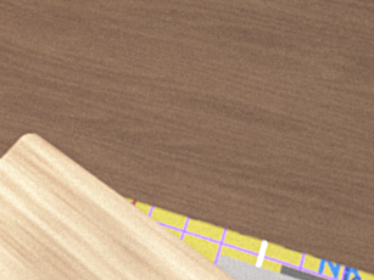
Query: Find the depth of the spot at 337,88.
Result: About 62.3 in.
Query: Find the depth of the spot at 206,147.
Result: About 59.8 in.
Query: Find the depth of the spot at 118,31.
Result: About 65.4 in.
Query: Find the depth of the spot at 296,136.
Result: About 60.3 in.
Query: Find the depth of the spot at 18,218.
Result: About 18.3 in.
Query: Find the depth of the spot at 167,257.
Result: About 17.9 in.
